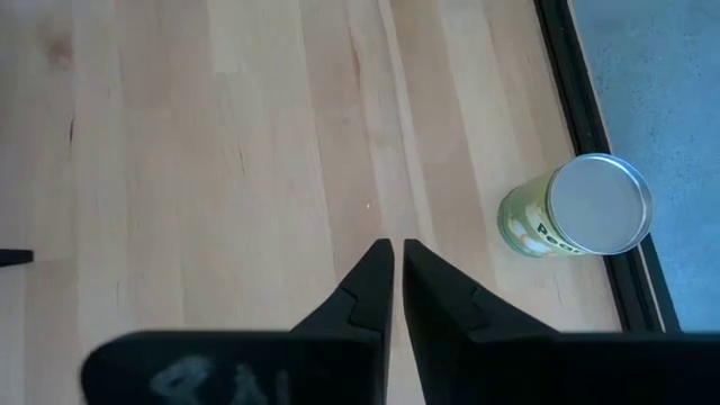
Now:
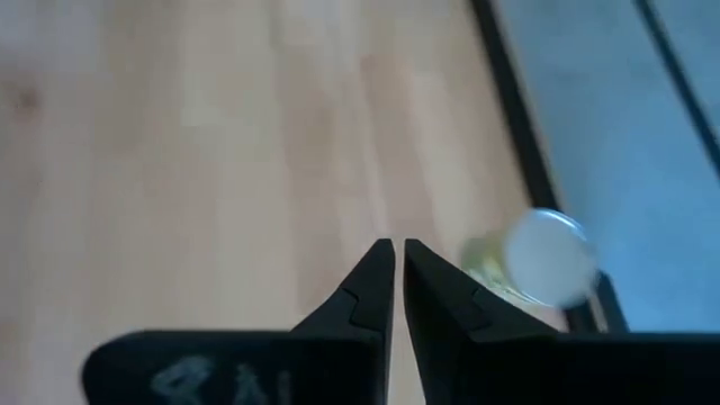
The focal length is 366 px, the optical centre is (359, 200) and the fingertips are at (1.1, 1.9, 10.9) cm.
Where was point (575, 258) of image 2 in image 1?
[627, 205]
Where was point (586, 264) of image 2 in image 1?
[639, 212]
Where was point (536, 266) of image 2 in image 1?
[583, 212]
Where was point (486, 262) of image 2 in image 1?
[529, 211]
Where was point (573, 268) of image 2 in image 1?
[624, 215]
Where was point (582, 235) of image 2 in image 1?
[636, 180]
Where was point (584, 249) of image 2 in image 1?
[638, 195]
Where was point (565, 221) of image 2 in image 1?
[616, 163]
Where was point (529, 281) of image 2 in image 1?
[576, 230]
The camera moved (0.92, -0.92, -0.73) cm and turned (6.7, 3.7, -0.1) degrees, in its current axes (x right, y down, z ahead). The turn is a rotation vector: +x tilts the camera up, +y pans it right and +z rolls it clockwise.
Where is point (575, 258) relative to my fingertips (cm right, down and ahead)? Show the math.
Same point in image 1: (627, 205)
Lens distortion: small
With the camera's turn undone = (627, 205) rotated by (-6.7, -3.7, 0.1) degrees = (594, 247)
Parallax in x = 594 - 575 = 19 px
Pixels from centre = 594 - 359 = 235 px
Depth = (focal length × move right - pixels from centre × move ahead) / parallax = (366 × 0.92 - 235 × (-0.73)) / 19 = (336.72 - (-171.55)) / 19 = 508.27 / 19 = 26.8 cm
Right of the camera ≈ 16.0 cm
Down from the camera ≈ 4.3 cm
From the fingertips = (right, down, depth) - fingertips = (16.0, 4.3, 26.8) - (1.1, 1.9, 10.9) = (14.9, 2.4, 15.9) cm
Between the fingers? no
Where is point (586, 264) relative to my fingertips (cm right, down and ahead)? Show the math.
Same point in image 1: (639, 212)
Lens distortion: small
With the camera's turn undone = (639, 212) rotated by (-6.7, -3.7, 0.1) degrees = (606, 254)
Parallax in x = 606 - 586 = 20 px
Pixels from centre = 606 - 359 = 247 px
Depth = (focal length × move right - pixels from centre × move ahead) / parallax = (366 × 0.92 - 247 × (-0.73)) / 20 = (336.72 - (-180.31)) / 20 = 517.03 / 20 = 25.9 cm
Right of the camera ≈ 16.3 cm
Down from the camera ≈ 4.6 cm
From the fingertips = (right, down, depth) - fingertips = (16.3, 4.6, 25.9) - (1.1, 1.9, 10.9) = (15.2, 2.7, 15.0) cm
Between the fingers? no
